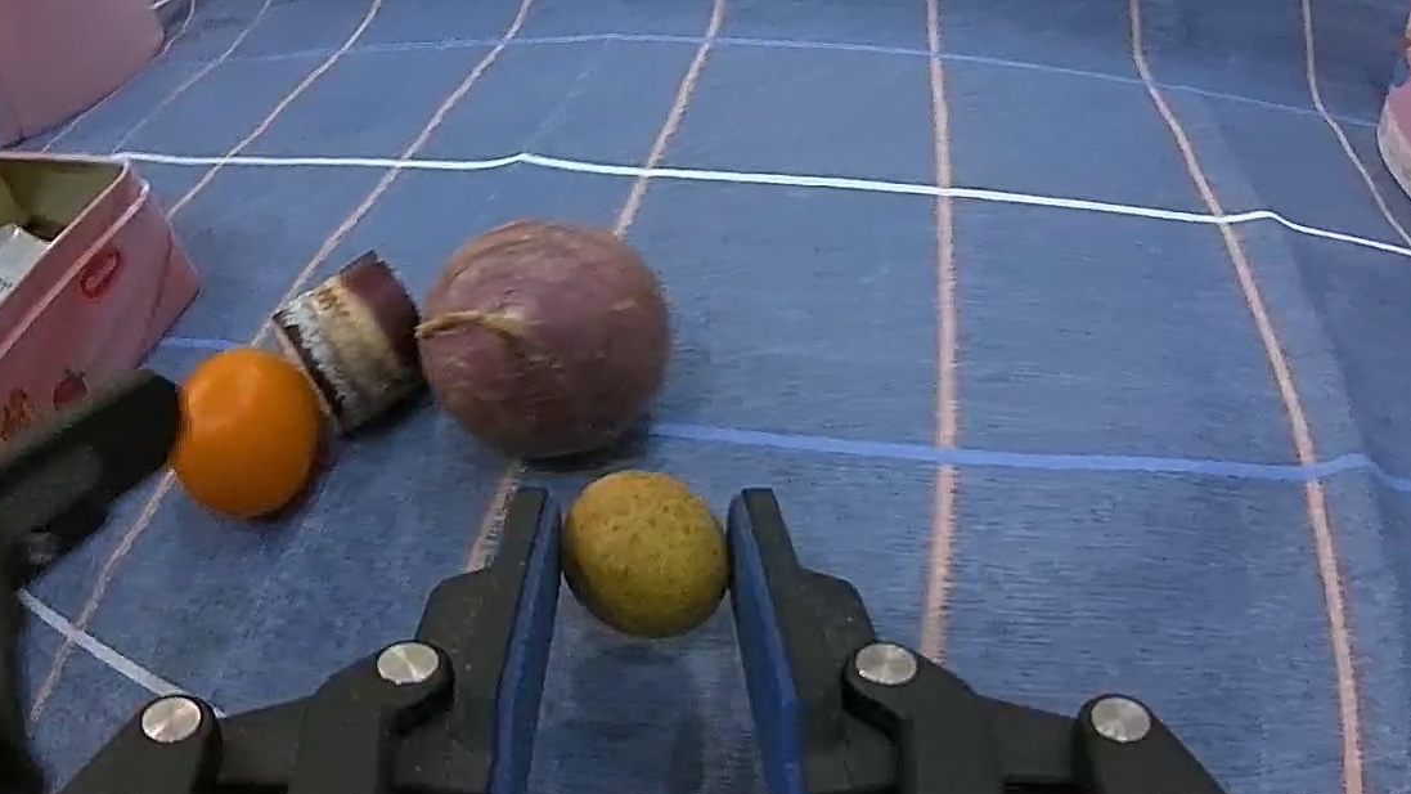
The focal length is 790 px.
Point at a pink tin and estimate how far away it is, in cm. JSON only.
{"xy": [25, 322], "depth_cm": 16.9}
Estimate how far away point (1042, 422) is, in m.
0.154
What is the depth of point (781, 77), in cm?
27.4
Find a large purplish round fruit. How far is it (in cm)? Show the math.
Location: (549, 339)
Edges: (420, 321), (667, 362)
Size in pixels = √((667 - 420)² + (362 - 321)²) = 250 px
Real size ≈ 4.8 cm
Depth = focal length × real size / size in pixels = 790 × 4.8 / 250 = 15.2 cm
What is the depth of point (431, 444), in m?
0.175
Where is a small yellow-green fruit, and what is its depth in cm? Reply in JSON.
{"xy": [645, 551], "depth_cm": 10.9}
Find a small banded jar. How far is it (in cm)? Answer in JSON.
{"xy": [350, 351], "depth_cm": 16.4}
